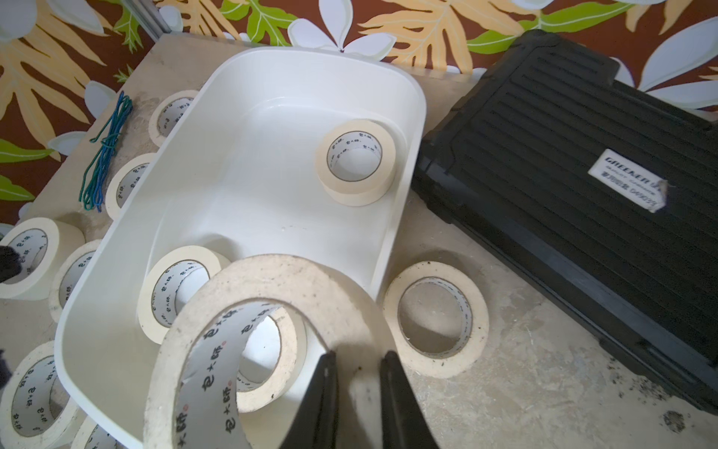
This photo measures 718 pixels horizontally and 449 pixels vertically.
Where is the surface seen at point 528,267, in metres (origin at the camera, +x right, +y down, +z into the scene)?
(0.187, 0.044, 0.275)

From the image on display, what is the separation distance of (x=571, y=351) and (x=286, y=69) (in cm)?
51.9

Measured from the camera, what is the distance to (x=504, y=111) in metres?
0.310

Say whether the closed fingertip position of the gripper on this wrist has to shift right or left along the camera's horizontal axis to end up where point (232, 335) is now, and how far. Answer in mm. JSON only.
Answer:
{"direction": "left", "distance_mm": 67}

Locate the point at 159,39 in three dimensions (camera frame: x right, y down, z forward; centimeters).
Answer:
(-45.8, -39.7, 58.2)

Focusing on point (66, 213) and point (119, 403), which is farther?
point (66, 213)

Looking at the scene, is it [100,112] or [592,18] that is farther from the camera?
[100,112]

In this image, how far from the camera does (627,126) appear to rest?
0.285 m

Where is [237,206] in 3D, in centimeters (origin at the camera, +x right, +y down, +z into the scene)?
(-18.9, -2.6, 39.8)

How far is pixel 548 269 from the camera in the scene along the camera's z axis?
0.256 metres

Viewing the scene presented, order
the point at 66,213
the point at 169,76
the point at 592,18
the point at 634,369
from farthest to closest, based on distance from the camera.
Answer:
the point at 169,76 > the point at 66,213 > the point at 592,18 > the point at 634,369

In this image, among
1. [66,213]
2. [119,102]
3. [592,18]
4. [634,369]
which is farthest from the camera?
[119,102]

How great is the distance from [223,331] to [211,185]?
343 millimetres

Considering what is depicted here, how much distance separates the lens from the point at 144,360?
317 millimetres

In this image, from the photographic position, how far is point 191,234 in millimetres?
387

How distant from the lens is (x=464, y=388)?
11.29 inches

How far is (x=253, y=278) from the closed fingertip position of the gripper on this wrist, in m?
0.059

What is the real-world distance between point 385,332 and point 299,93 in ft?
1.388

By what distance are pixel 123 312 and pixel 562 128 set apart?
0.583 meters

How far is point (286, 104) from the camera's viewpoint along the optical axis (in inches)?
17.57

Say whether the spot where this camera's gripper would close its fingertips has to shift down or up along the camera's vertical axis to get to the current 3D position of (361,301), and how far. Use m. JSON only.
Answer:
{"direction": "up", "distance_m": 0.021}

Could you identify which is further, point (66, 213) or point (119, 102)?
point (119, 102)

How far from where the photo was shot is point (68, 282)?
1.184 feet

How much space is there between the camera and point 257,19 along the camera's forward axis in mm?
516

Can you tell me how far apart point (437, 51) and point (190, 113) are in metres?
0.413

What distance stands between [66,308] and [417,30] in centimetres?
59.5

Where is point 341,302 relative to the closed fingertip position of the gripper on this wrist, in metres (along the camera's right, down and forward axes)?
(-0.007, -0.021, 0.005)
